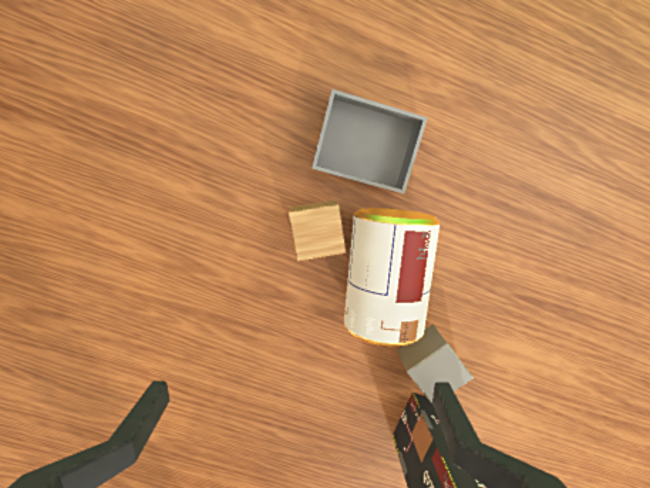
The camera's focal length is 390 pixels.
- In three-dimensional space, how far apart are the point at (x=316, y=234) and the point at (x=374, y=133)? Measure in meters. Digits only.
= 0.109
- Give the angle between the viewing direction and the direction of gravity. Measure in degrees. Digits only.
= 12
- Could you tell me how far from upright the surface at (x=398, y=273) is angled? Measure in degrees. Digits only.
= 89
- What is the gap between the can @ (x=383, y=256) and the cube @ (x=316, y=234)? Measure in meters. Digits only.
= 0.005
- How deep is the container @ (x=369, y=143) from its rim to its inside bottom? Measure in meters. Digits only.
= 0.027
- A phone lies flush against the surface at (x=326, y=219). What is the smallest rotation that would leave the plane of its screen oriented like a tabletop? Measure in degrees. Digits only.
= 0
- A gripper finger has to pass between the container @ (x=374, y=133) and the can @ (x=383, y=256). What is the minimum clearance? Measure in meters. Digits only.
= 0.017
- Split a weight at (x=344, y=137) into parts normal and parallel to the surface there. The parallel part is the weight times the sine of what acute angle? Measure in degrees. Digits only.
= 0
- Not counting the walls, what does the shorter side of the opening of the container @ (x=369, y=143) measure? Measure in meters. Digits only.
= 0.060
